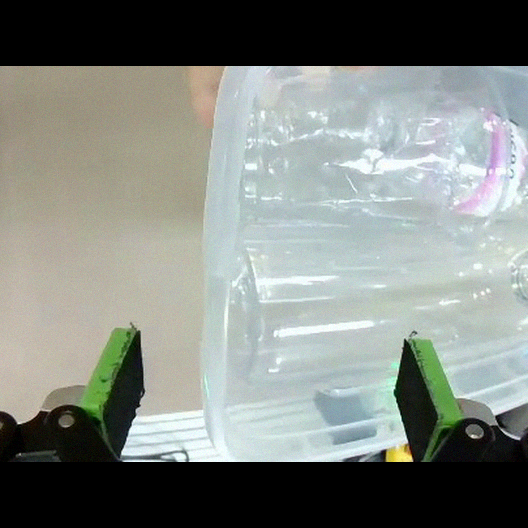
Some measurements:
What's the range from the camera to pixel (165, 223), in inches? 17.7 inches
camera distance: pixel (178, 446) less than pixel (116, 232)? no
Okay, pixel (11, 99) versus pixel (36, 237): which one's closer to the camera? pixel (11, 99)
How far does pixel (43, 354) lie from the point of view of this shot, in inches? 18.9 inches
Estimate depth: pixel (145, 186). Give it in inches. 16.7 inches
